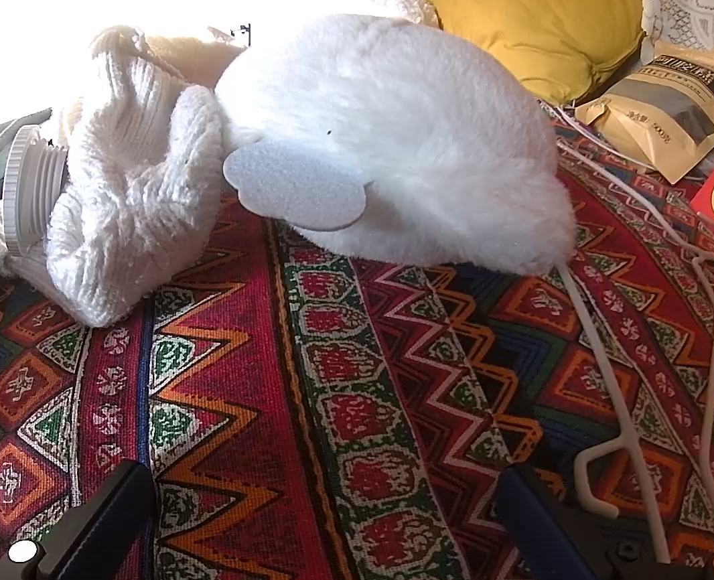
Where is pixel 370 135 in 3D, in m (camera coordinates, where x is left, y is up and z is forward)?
(-0.005, 0.046, 0.116)

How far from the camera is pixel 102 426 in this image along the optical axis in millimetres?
106

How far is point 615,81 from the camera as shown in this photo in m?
0.45

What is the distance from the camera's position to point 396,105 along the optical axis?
0.12 meters

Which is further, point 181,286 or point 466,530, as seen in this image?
point 181,286

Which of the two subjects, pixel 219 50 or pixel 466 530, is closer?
pixel 466 530

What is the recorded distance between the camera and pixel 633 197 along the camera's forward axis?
24.9cm

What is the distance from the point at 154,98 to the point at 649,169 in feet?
1.36

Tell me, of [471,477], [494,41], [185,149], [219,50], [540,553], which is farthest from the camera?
[494,41]

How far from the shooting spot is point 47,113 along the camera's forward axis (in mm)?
306

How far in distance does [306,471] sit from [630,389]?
0.391 ft

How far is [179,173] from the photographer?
0.390ft

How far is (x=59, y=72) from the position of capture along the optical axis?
0.49 metres

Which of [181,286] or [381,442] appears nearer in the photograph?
[381,442]

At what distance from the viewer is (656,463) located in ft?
0.34

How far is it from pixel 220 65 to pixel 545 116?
0.21 metres

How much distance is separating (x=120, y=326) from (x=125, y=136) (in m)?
0.08

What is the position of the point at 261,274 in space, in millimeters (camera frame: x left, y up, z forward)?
(37, 7, 159)

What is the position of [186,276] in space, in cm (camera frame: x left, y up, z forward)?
(7.0, 0.7, 16.0)

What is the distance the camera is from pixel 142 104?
0.16 m

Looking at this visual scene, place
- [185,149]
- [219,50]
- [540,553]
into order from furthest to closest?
[219,50] > [185,149] > [540,553]

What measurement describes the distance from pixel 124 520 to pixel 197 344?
2.66 inches

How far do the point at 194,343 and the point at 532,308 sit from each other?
0.13 meters
